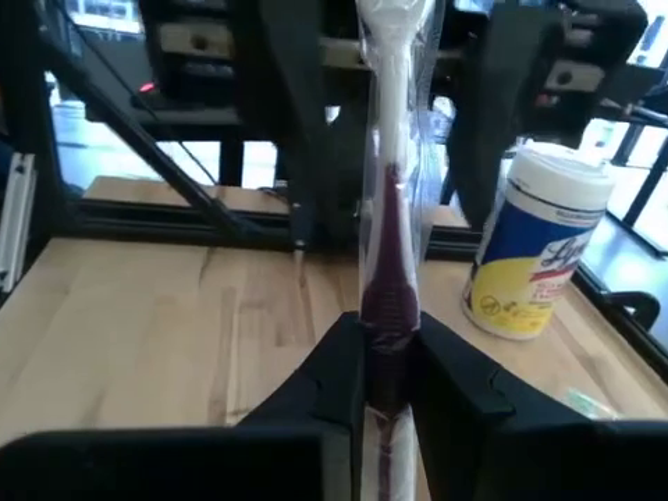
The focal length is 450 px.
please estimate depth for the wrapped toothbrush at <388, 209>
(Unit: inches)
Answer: The depth is 3.5 in.
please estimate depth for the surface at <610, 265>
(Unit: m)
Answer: Its depth is about 2.578 m.
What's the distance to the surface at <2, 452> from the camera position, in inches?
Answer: Close to 1.4 in.
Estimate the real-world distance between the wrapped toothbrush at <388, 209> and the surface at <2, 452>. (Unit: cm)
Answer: Looks like 6.8 cm.
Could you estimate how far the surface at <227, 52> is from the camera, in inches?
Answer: It's 7.0 in away.
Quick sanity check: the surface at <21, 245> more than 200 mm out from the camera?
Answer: yep
